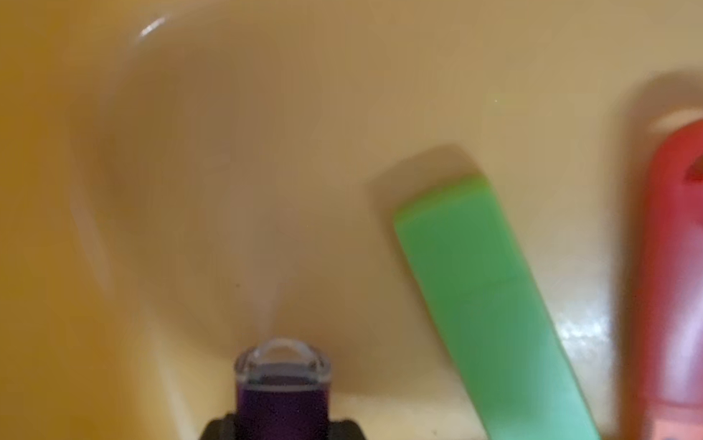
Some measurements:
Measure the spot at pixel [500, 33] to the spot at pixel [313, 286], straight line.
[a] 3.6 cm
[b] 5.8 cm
b
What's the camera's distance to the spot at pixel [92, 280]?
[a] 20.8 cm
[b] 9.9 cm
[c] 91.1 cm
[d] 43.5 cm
b
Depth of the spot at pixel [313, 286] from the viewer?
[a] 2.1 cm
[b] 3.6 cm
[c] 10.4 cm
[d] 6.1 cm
c
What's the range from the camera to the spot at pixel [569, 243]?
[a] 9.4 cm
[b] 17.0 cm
a
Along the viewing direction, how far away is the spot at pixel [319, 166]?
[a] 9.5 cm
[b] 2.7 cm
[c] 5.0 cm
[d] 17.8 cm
a
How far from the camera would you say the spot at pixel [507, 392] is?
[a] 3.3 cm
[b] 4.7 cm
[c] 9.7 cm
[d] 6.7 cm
c
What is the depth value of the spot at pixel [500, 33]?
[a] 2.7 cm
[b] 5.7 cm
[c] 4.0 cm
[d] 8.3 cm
d
